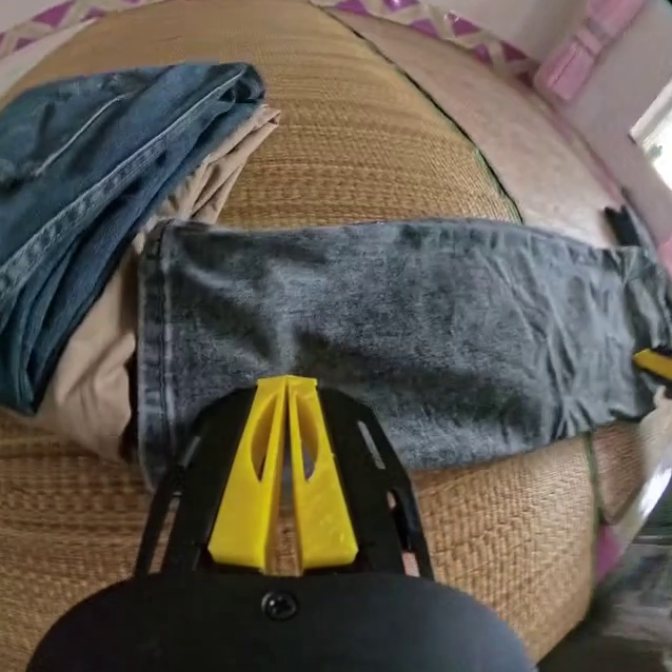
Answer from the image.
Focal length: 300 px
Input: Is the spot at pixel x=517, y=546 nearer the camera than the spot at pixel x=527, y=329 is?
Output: yep
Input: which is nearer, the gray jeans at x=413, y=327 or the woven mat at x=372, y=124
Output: Of the gray jeans at x=413, y=327 and the woven mat at x=372, y=124, the one in front from the camera's view is the gray jeans.
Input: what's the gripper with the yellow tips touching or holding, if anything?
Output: nothing clearly held, it's over the gray pants
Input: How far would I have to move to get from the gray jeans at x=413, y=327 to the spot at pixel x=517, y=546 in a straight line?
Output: The gray jeans at x=413, y=327 and the spot at pixel x=517, y=546 sit about 38.1cm from each other.
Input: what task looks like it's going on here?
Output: it looks like someone is folding pants and other clothes with grippers.
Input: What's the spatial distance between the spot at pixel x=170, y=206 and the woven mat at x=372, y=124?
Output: distance from the spot at pixel x=170, y=206 to the woven mat at x=372, y=124 is roughly 53.8cm
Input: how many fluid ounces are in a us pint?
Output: there are 16 us fluid ounces in a us pint.
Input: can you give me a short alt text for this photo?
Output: yellow-tipped gripper over clothes on a woven mat
